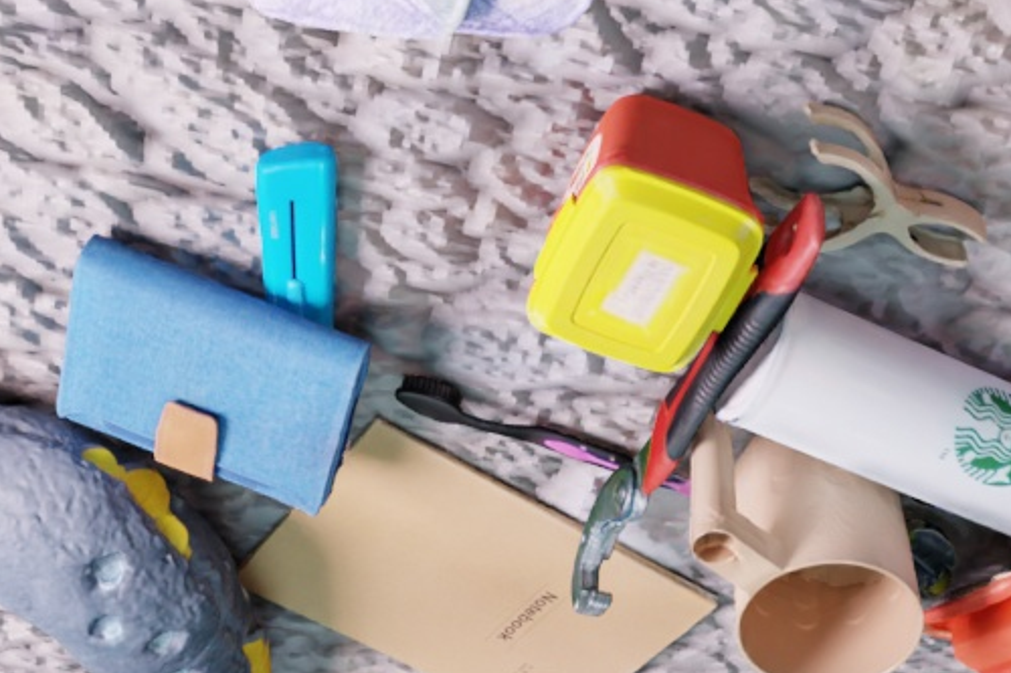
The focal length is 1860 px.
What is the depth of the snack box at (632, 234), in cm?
75.0
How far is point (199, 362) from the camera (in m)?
0.812
